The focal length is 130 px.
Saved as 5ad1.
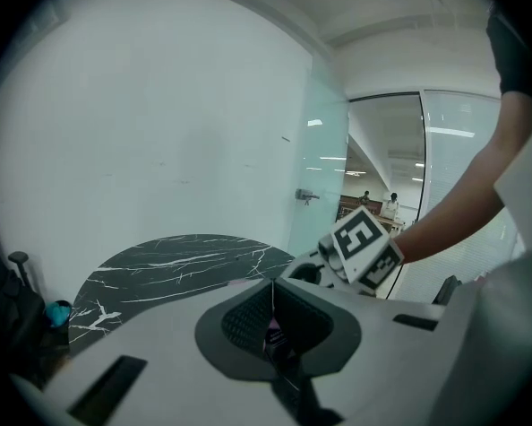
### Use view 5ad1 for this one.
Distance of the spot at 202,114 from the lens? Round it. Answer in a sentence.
The camera sees the spot at 202,114 at a depth of 60 centimetres.

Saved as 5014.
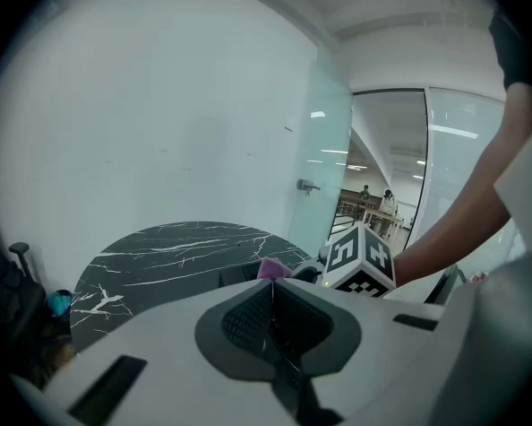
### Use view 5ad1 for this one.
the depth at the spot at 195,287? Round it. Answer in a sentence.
The picture puts the spot at 195,287 at a depth of 34 centimetres.

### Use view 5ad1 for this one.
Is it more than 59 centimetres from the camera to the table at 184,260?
no

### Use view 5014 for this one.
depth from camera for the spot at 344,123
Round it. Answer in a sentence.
Judging by eye, the spot at 344,123 is 127 centimetres from the camera.

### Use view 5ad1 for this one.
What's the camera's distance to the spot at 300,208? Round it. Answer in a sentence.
Along the camera's viewing axis, the spot at 300,208 is 115 centimetres out.

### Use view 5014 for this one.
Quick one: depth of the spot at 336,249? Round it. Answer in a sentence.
From the lens, the spot at 336,249 is about 16 centimetres away.

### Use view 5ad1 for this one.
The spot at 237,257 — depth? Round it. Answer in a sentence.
The spot at 237,257 has a depth from the camera of 54 centimetres.

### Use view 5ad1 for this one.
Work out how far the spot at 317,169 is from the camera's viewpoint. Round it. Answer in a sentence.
The z-distance from the camera to the spot at 317,169 is 119 centimetres.

